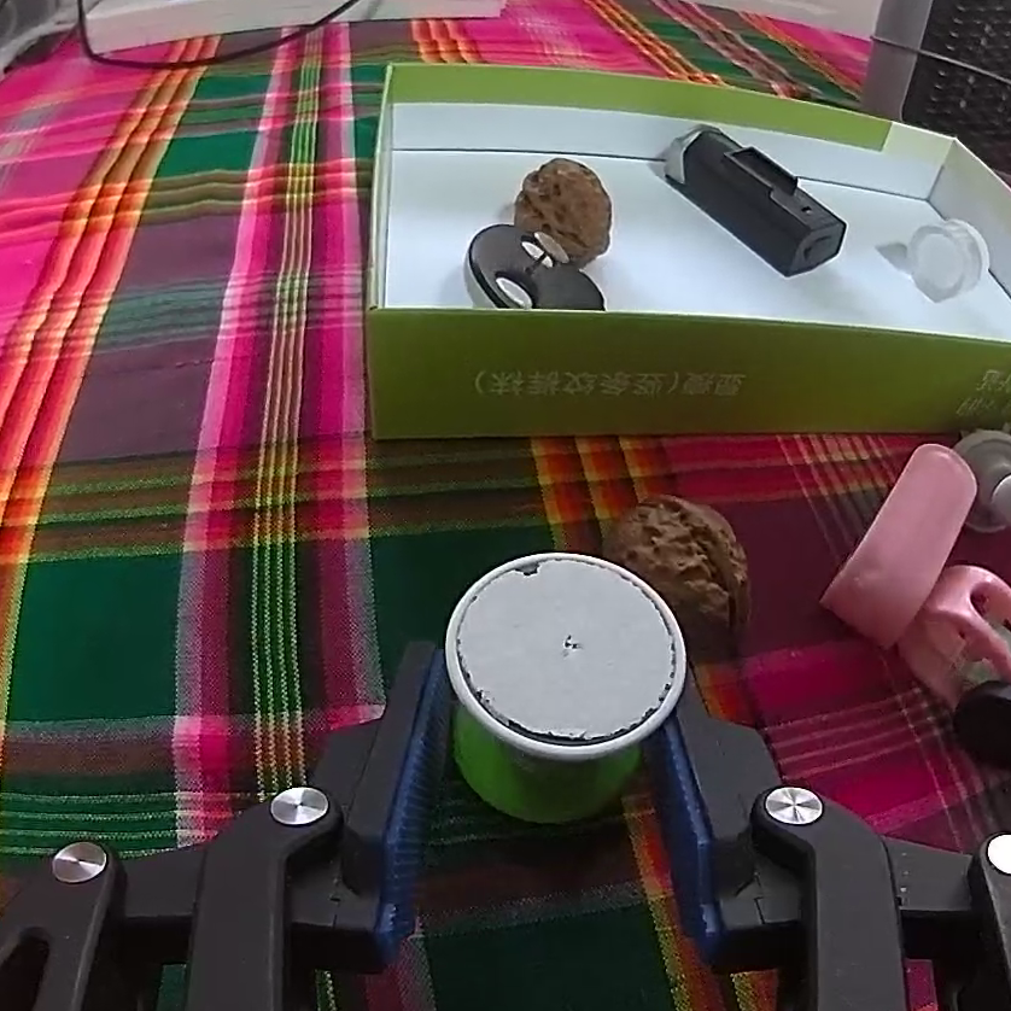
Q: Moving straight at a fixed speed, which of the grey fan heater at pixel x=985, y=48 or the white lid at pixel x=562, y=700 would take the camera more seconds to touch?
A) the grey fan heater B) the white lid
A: A
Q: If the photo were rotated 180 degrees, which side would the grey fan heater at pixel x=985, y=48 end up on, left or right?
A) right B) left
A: B
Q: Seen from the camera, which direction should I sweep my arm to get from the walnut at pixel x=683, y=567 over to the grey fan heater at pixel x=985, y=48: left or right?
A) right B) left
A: A
